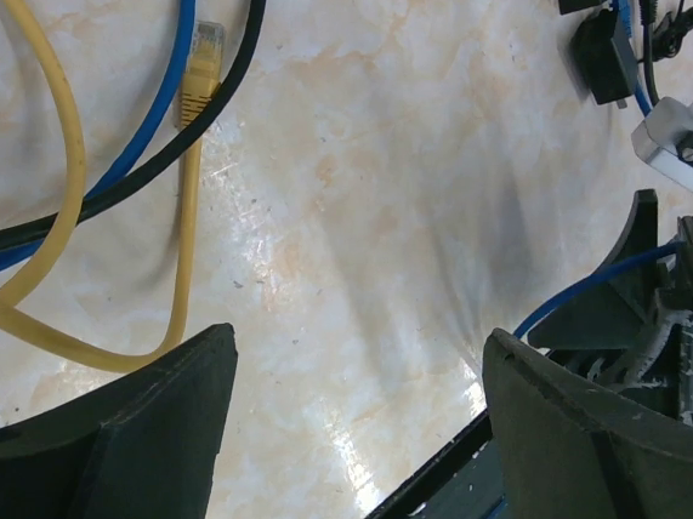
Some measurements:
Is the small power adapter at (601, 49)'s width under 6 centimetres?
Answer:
Yes
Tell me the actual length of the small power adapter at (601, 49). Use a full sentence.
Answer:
Measured along its longest side, the small power adapter at (601, 49) is about 5.9 centimetres.
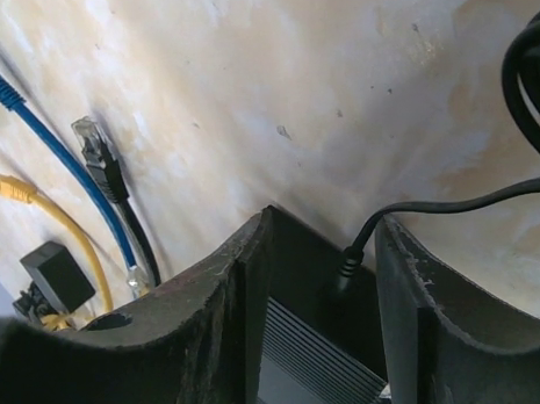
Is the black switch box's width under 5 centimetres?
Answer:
Yes
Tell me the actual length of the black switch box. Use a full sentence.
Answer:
Measured along its longest side, the black switch box is about 5.5 centimetres.
